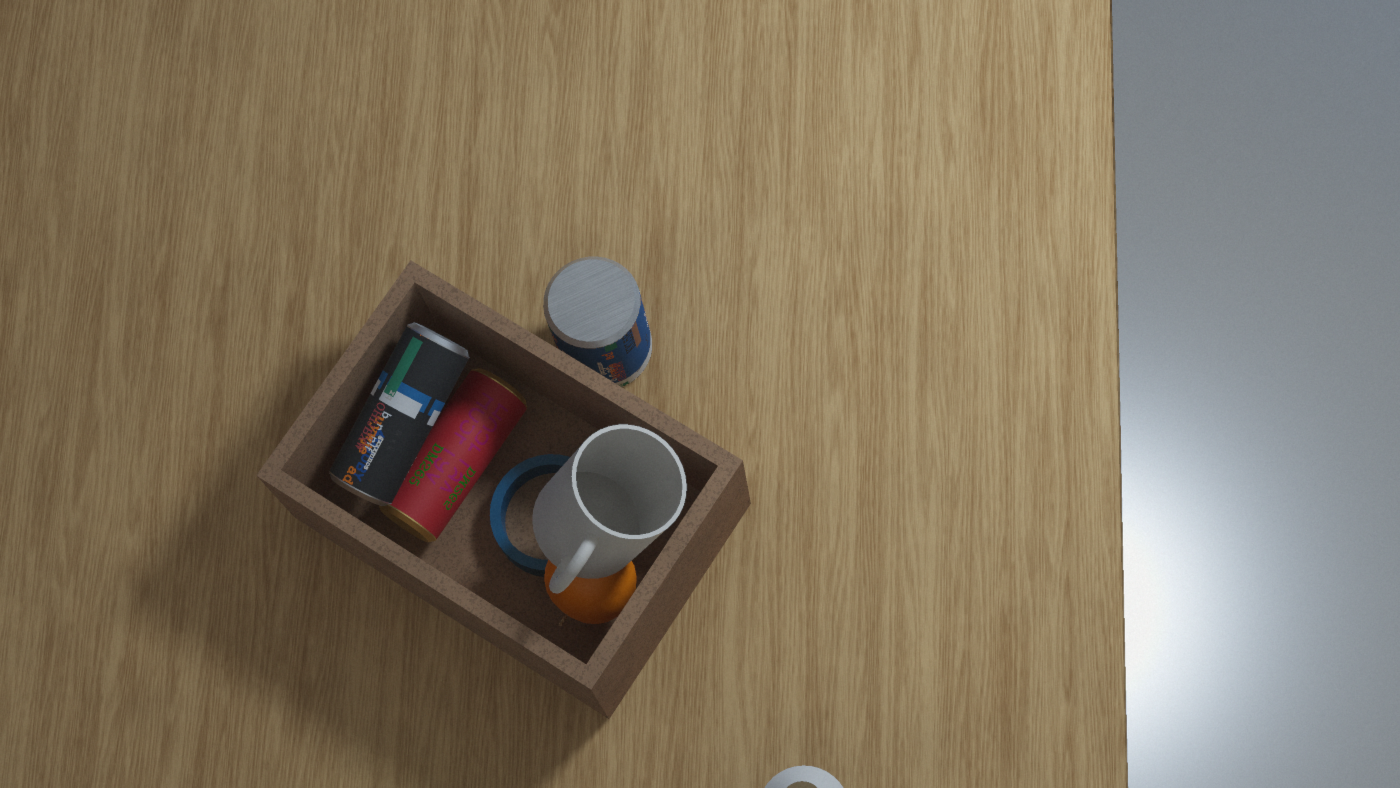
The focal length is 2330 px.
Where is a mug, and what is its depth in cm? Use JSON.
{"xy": [616, 494], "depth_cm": 174.2}
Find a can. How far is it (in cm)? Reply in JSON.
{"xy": [599, 318], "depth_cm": 175.7}
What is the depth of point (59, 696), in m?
1.809
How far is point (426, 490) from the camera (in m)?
1.782
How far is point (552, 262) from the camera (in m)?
1.893
